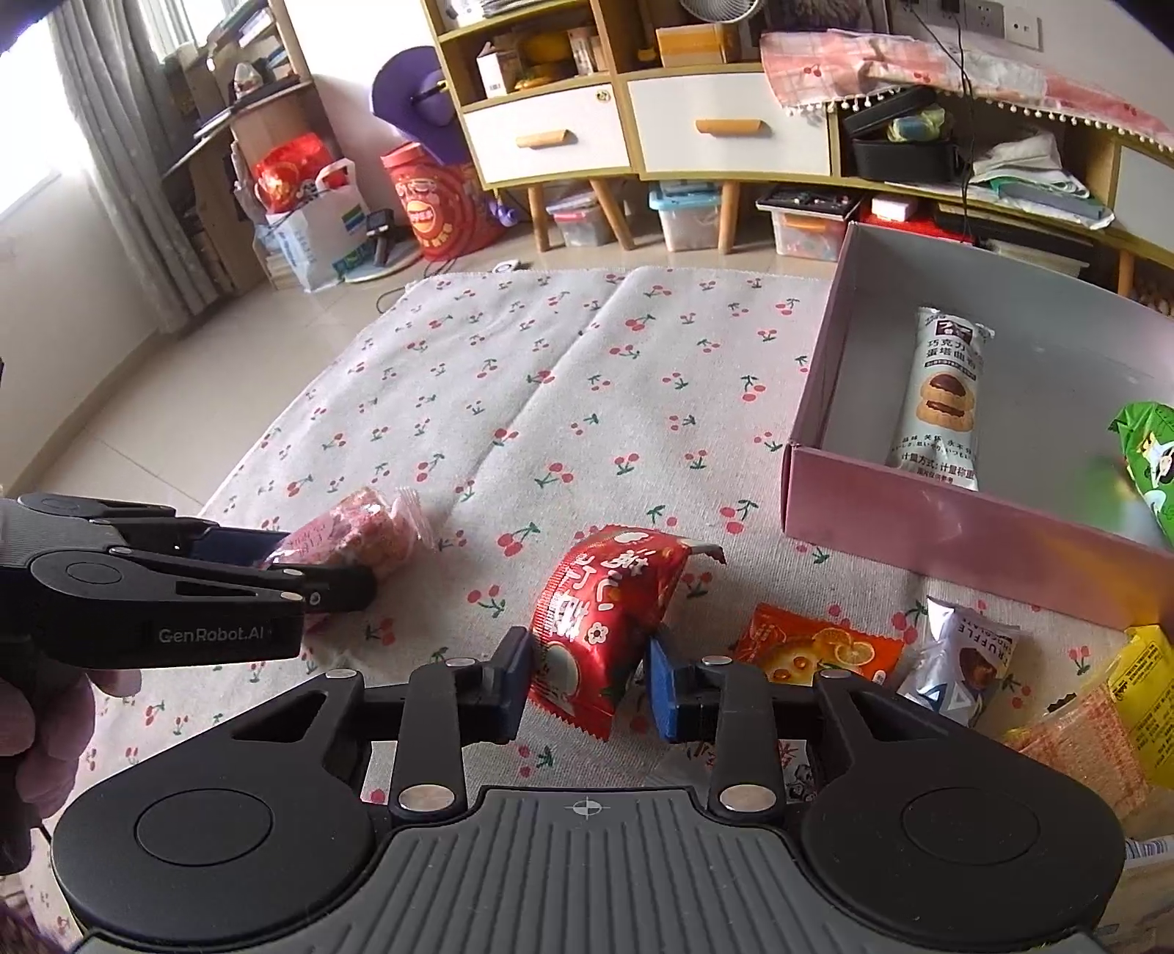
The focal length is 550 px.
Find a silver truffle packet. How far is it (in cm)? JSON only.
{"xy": [963, 660], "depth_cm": 13.0}
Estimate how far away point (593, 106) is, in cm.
84.0
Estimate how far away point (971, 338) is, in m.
0.19
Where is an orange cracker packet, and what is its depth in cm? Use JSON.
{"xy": [784, 643], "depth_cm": 15.5}
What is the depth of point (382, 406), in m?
0.31
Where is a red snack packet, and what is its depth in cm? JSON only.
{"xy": [605, 597], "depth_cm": 12.3}
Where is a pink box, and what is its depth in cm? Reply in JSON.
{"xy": [1054, 528], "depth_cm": 11.9}
